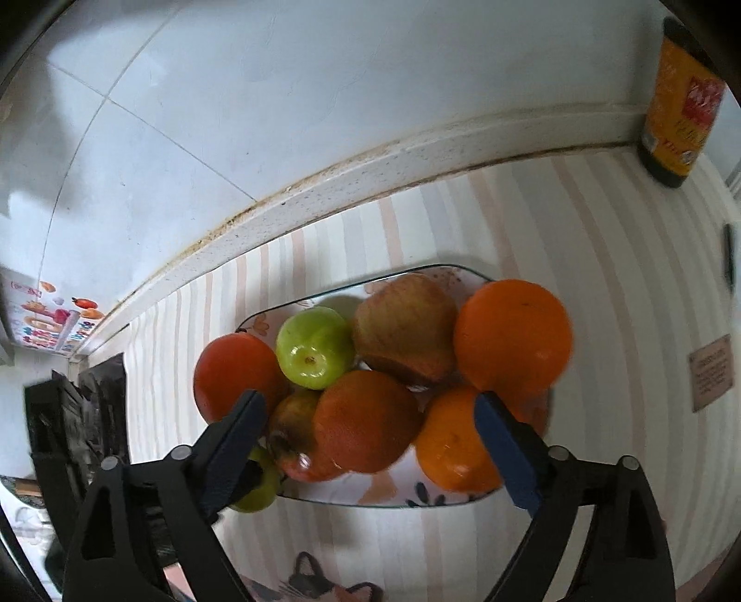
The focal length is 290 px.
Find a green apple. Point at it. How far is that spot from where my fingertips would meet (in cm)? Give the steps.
Where the fingertips would meet: at (370, 393), depth ~ 12.9 cm
Green apple: at (315, 350), depth ~ 16.6 cm
Ahead = object depth - fingertip depth = 16.6 - 12.9 = 3.7 cm
Right of the fingertips ~ -3.2 cm
Down from the fingertips ~ -1.5 cm
Straight-line distance = sqrt(ahead**2 + right**2 + down**2) = sqrt(3.7**2 + (-3.2)**2 + (-1.5)**2) = 5.1 cm
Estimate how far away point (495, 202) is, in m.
0.204
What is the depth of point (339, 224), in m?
0.259
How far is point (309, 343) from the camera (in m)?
0.167
